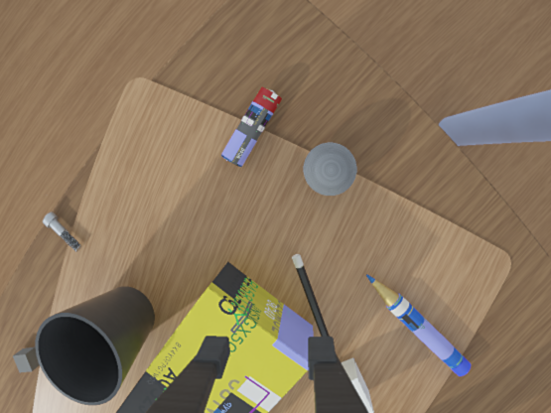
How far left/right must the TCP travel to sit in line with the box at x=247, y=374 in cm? 3.2cm to the left
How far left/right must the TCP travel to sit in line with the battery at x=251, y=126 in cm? 3.0cm to the left
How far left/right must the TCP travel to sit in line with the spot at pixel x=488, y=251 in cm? 19.3cm to the right
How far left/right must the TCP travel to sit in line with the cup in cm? 19.1cm to the left
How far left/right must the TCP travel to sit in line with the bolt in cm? 22.9cm to the left
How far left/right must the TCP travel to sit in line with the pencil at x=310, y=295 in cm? 1.9cm to the right
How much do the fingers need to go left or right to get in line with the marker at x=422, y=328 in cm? 12.4cm to the right
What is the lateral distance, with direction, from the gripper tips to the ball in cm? 3.4cm to the right
